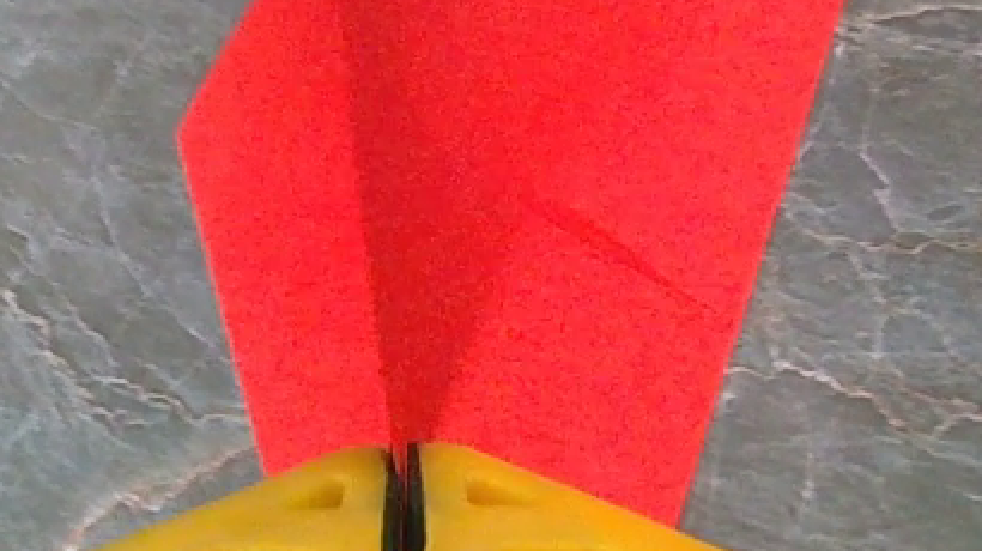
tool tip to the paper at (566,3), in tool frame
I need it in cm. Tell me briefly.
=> Go 2.4 cm to the right, 2.8 cm up and 7.2 cm forward.
